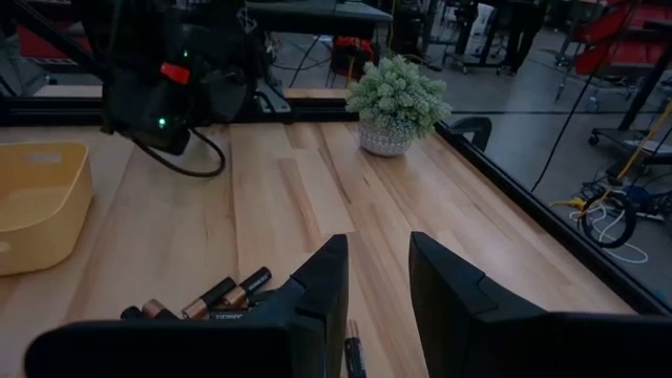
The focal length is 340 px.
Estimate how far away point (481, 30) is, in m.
4.32
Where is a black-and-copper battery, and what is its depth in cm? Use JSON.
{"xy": [150, 308], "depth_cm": 27.9}
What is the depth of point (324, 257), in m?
0.09
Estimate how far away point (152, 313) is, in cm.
27.6
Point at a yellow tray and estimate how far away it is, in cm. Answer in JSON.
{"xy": [45, 171], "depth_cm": 38.5}
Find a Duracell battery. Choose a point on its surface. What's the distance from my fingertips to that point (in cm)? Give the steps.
Where the fingertips would meet: pixel (372, 249), depth ~ 10.9 cm
Duracell battery: pixel (234, 298), depth ~ 29.8 cm
Ahead = object depth - fingertip depth = 29.8 - 10.9 = 18.9 cm
Right of the fingertips ~ -10.2 cm
Down from the fingertips ~ 7.6 cm
Distance = sqrt(ahead**2 + right**2 + down**2) = sqrt(18.9**2 + (-10.2)**2 + 7.6**2) = 22.8 cm
